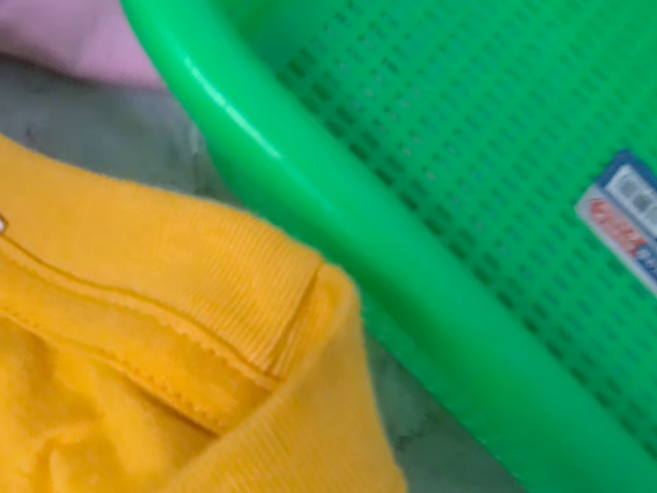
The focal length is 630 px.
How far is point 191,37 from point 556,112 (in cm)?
18.4

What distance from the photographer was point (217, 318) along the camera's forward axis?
0.099 meters

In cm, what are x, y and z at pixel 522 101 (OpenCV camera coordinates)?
(6.7, -4.7, 26.7)

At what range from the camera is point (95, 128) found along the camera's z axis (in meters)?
0.209

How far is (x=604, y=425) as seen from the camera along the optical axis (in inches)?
4.96

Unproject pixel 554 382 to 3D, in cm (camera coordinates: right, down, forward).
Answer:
(4.0, 2.4, 12.5)

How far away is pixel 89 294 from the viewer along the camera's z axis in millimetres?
103

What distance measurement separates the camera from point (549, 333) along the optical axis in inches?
9.51

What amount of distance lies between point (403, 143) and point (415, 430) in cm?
9.4

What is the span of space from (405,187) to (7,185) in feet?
0.497

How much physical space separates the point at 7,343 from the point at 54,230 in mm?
21

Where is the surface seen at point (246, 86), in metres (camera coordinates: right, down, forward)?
(-0.016, -0.027, 0.122)

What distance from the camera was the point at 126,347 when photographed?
100 millimetres

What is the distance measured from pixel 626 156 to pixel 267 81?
0.192 metres

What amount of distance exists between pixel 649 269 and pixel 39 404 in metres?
0.232

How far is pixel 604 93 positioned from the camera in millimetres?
281

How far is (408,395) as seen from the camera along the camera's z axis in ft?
0.728

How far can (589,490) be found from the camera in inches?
4.96
